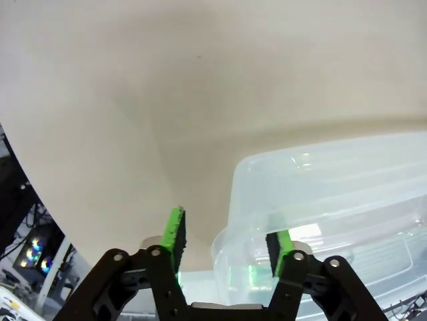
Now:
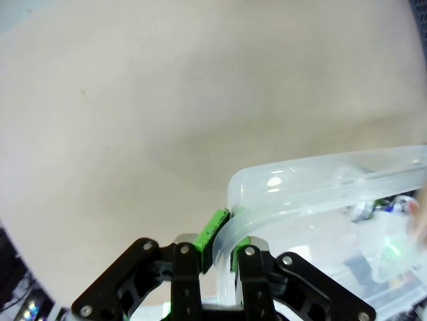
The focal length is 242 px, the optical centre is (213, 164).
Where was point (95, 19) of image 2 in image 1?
out of view
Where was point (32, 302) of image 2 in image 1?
[35, 241]
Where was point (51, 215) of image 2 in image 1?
[125, 90]
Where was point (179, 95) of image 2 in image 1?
out of view
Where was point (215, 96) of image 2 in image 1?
out of view
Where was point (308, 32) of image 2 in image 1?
out of view
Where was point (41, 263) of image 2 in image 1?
[73, 201]
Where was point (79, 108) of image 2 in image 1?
out of view
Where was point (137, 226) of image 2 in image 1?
[327, 123]
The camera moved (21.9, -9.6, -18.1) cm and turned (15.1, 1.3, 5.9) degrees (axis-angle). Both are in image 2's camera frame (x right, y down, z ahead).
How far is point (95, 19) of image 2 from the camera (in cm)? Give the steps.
Match in image 1: out of view, so can't triangulate
Estimated depth ≈ 27.3 cm
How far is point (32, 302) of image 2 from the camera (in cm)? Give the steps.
Match in image 1: (35, 241)
Lens distortion: too large to triangulate
Estimated depth ≈ 135.3 cm
